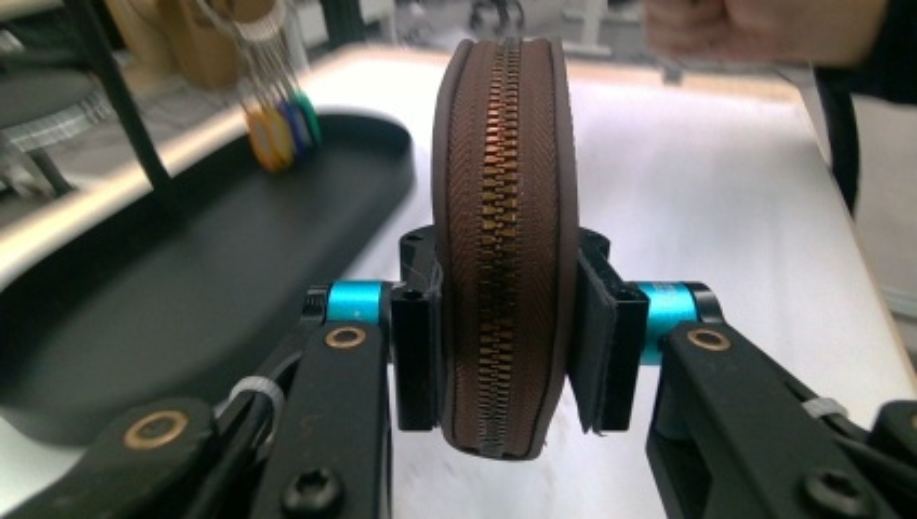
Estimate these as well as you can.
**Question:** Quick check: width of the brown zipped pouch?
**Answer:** 0.025 metres

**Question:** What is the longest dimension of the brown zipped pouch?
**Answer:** 0.090 metres

